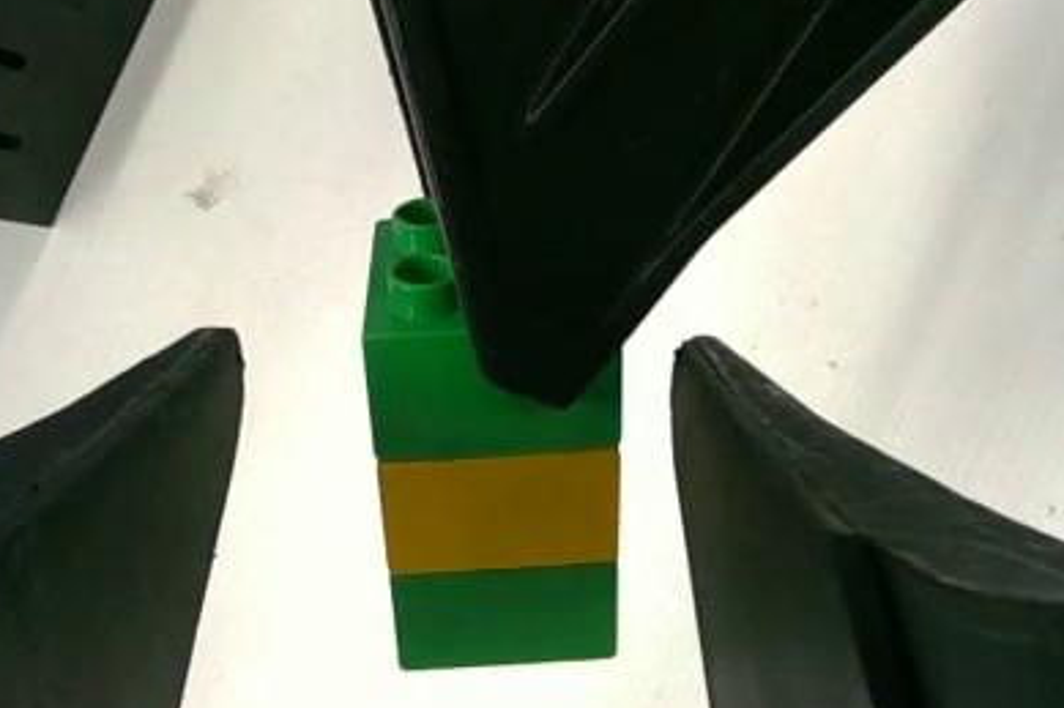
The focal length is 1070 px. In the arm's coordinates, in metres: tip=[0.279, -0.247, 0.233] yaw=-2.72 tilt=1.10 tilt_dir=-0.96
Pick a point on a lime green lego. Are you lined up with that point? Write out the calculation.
Lime green lego: pixel (488, 616)
Going straight down, the gripper lands at: (447, 357)
Offset right in the picture: about 0.004 m
Offset up in the picture: about -0.035 m
Picture right, in the arm's axes = (cos(yaw), sin(yaw)) = (cos(-2.72), sin(-2.72)) = (-0.912, -0.409)
Picture up, in the arm's axes = (-sin(yaw), cos(yaw)) = (0.409, -0.912)
Move = offset right * picture right + offset up * picture up = 0.004 * (-0.912, -0.409) + (-0.035) * (0.409, -0.912) = (-0.018, 0.030) m
Target = tip + move = (0.279, -0.247) + (-0.018, 0.030) = (0.261, -0.217) m
Length of the move = sqrt((-0.018)^2 + 0.030^2) = 0.035 m
Lined up (within 0.02 m)? 0.035 >= 0.02, so no
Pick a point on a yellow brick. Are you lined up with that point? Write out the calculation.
Yellow brick: pixel (501, 512)
Going straight down, the gripper lands at: (447, 357)
Offset right in the picture: about 0.010 m
Offset up in the picture: about -0.020 m
Picture right, in the arm's axes = (cos(yaw), sin(yaw)) = (cos(-2.72), sin(-2.72)) = (-0.912, -0.409)
Picture up, in the arm's axes = (-sin(yaw), cos(yaw)) = (0.409, -0.912)
Move = offset right * picture right + offset up * picture up = 0.010 * (-0.912, -0.409) + (-0.020) * (0.409, -0.912) = (-0.017, 0.014) m
Target = tip + move = (0.279, -0.247) + (-0.017, 0.014) = (0.262, -0.233) m
Length of the move = sqrt((-0.017)^2 + 0.014^2) = 0.022 m
Lined up (within 0.02 m)? 0.022 >= 0.02, so no
